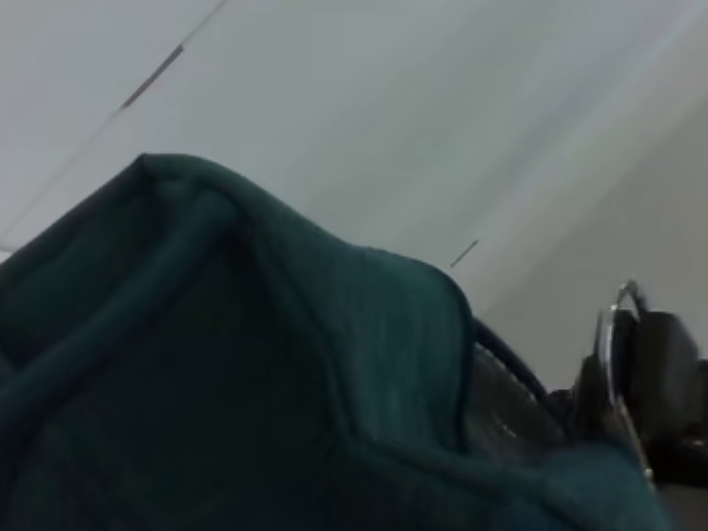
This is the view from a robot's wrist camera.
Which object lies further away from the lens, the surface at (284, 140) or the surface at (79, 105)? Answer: the surface at (284, 140)
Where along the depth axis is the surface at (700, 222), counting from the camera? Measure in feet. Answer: 4.9ft
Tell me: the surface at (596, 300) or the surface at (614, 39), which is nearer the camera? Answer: the surface at (614, 39)
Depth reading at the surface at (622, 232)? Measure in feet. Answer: 4.9ft
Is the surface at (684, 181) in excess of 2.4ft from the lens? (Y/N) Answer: Y
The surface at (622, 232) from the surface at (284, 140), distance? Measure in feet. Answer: 2.7ft
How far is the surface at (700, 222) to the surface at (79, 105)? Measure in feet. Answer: 3.5ft
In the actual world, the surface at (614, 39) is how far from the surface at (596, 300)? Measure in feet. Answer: 1.7ft
